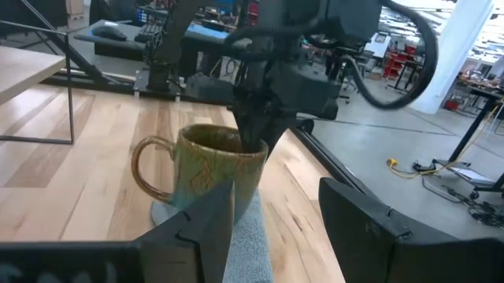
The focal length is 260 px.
Lining my fingers up with the brownish mug located at (x=209, y=177) takes a sideways move of 5.3 cm left.
Only counting the approach direction, the brownish mug located at (x=209, y=177) is forward of the fingertip plane by 12.9 cm.
